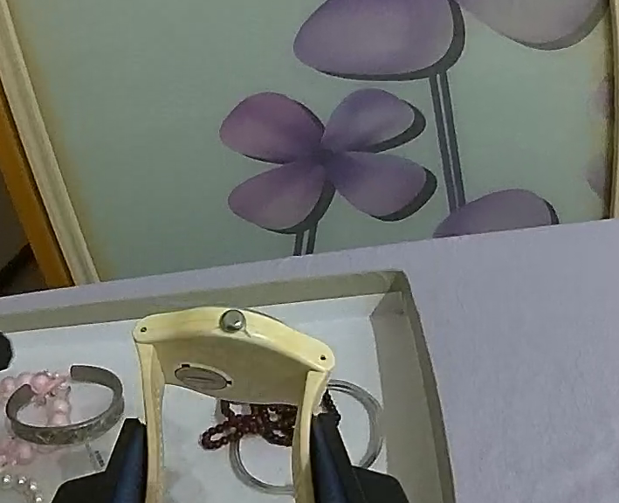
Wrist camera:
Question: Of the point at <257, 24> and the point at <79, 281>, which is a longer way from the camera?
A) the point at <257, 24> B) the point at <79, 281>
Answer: B

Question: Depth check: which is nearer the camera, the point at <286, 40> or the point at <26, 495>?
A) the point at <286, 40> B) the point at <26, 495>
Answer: B

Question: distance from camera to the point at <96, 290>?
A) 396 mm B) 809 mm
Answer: A

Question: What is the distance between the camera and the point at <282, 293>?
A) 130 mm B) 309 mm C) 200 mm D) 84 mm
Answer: B

